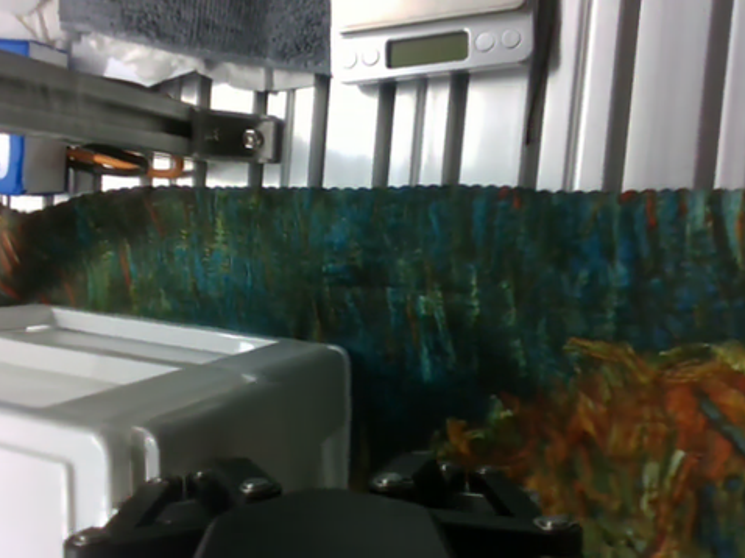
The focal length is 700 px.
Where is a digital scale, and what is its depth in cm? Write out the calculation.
Pixel: (401, 36)
Edge pixels: (332, 40), (533, 40)
Span in the image = 533 − 332 = 201 px
Actual span ≈ 10.3 cm
Distance from the camera = focal length × actual span / span in the image = 700 × 10.3 / 201 = 35.9 cm
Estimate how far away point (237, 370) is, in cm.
32.1
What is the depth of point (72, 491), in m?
0.23
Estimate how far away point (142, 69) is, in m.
0.43
